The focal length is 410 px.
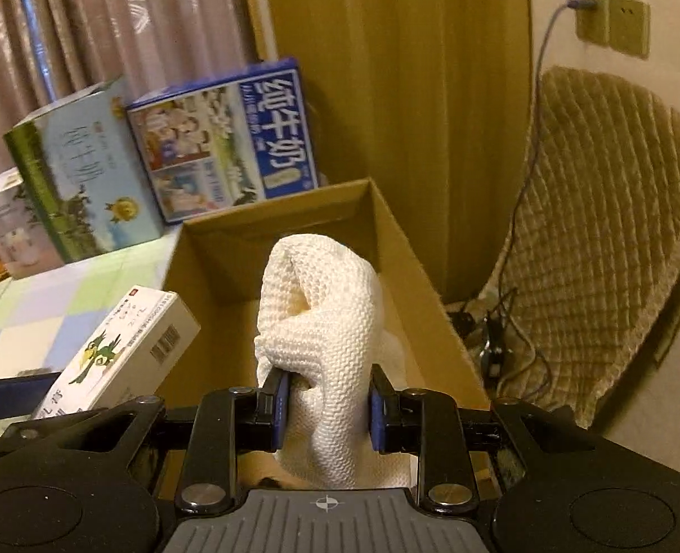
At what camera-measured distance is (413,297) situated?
0.37 metres

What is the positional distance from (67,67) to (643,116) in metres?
1.67

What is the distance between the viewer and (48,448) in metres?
0.06

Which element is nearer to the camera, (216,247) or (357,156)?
(216,247)

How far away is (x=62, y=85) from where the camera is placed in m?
1.19

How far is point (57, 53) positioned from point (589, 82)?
1.61m

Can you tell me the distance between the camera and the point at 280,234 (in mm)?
466

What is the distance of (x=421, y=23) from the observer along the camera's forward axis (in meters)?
0.65

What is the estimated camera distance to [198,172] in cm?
65.5

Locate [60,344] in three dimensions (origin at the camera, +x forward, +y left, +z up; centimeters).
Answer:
(50.3, 39.8, -9.8)

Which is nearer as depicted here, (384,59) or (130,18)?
(384,59)

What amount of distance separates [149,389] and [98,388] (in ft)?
0.09

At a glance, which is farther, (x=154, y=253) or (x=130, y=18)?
(x=130, y=18)

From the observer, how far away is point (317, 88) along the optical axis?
69.2 cm

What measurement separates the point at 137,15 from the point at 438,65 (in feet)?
3.62

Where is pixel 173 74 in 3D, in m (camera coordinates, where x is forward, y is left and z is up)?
(1.311, 0.595, 0.728)

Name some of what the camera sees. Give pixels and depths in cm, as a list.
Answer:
- ointment box (125,350): 17.2 cm
- bunched white waffle-weave cloth (328,328): 12.1 cm

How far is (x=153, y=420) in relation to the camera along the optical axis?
0.258ft
